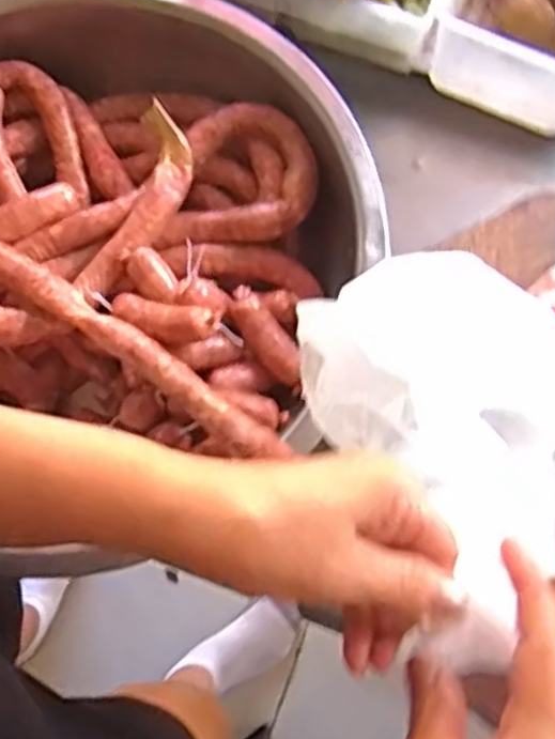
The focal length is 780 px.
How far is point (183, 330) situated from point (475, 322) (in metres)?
0.210

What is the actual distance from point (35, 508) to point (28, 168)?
17.01 inches

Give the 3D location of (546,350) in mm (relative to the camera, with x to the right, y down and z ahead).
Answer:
(177, -13, 510)

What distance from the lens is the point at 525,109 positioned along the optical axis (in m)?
0.650

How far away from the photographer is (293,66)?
0.611 m

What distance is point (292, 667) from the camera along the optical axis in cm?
122.5

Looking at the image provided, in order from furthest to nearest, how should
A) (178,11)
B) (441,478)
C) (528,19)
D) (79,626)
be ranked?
(79,626) → (528,19) → (178,11) → (441,478)

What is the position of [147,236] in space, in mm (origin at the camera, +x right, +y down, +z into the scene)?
(-102, -105, 612)

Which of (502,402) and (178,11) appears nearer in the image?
(502,402)

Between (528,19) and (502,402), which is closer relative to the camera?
(502,402)

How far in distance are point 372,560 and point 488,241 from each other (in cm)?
35.2

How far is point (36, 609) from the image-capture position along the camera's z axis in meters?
1.118

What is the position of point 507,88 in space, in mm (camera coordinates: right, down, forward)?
(195, -239, 640)

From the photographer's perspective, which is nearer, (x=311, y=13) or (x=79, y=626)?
(x=311, y=13)

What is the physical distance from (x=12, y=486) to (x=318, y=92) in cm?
41.7

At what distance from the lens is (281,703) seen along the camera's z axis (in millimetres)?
1203

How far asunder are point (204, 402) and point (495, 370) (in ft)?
0.642

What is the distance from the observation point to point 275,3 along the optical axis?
626 millimetres

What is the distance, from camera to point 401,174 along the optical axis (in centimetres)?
76.3

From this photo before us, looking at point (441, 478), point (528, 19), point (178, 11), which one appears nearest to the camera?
point (441, 478)

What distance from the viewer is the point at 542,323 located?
20.33 inches

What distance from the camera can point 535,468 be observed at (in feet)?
1.551

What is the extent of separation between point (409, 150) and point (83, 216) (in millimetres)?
335
